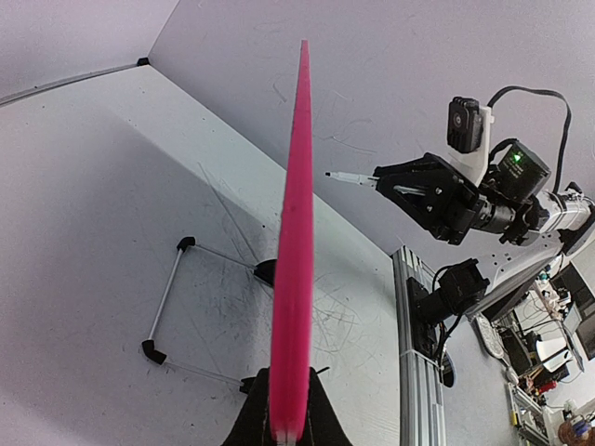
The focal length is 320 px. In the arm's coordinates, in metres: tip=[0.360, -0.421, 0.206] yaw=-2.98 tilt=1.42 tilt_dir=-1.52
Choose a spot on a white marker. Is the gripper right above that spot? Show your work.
White marker: pixel (364, 180)
Where the gripper would land: (144, 444)
Gap right in the image ≈ 0.095 m
Gap up in the image ≈ 0.229 m
Image right, in the arm's axes = (cos(yaw), sin(yaw)) = (cos(-2.98), sin(-2.98)) = (-0.987, -0.161)
Image up, in the arm's axes = (-sin(yaw), cos(yaw)) = (0.161, -0.987)
Move = gap right × image right + gap up × image up = 0.095 × (-0.987, -0.161) + 0.229 × (0.161, -0.987) = (-0.057, -0.241) m
Goal = tip + move = (0.360, -0.421) + (-0.057, -0.241) = (0.303, -0.662) m
Distance to move = √((-0.057)² + (-0.241)²) = 0.248 m
Lined up (within 0.02 m)? 0.248 ≥ 0.02, so no
